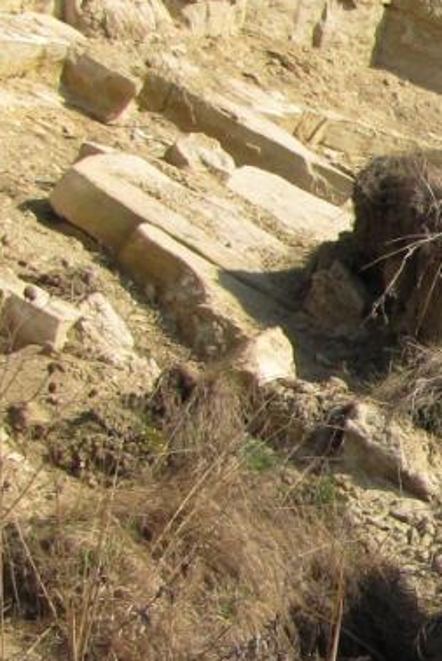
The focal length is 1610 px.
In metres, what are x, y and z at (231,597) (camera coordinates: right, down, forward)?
(0.03, 0.76, 4.56)

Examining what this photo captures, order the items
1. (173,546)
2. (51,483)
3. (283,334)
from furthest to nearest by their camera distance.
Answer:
(283,334) → (51,483) → (173,546)

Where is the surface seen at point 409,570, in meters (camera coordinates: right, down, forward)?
(0.63, 0.80, 5.29)

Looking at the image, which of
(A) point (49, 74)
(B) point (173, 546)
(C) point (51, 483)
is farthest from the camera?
(A) point (49, 74)

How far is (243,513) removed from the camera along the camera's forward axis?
16.0 feet

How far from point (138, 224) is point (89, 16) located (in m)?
1.69

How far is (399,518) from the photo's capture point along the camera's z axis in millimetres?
5606

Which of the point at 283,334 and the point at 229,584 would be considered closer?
the point at 229,584

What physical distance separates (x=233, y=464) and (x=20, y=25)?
332 cm

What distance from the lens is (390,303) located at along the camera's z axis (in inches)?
257

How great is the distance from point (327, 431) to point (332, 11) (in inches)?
151

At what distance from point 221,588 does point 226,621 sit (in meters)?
0.17

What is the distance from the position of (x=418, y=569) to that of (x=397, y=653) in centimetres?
44

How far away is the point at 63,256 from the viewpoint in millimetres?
6601

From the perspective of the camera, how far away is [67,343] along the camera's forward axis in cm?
613

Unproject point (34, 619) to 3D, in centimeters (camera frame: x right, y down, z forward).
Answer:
(-52, 80, 440)

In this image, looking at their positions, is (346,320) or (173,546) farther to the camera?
(346,320)

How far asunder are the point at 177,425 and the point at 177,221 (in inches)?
64.0

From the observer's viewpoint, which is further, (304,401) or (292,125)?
(292,125)

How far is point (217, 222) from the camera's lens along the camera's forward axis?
23.0 ft

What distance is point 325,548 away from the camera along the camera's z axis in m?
4.88

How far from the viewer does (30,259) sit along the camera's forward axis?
21.3ft

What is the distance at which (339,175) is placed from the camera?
7813mm
